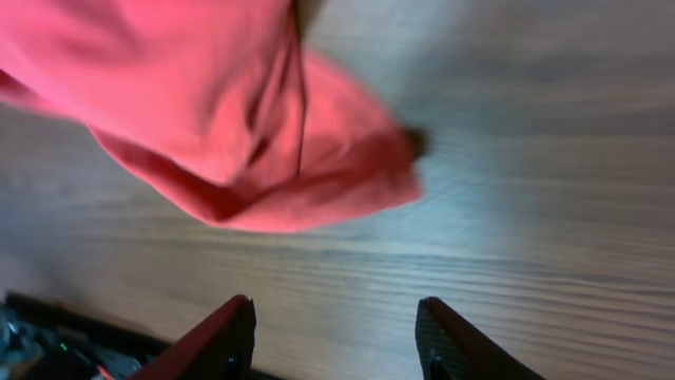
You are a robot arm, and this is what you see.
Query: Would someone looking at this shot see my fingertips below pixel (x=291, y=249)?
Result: yes
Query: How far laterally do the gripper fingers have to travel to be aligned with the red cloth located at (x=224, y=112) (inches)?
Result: left 2.1 inches
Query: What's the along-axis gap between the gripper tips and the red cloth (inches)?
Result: 3.5 inches
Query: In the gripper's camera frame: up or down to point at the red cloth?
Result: up
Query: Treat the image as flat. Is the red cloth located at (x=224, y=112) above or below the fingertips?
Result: above
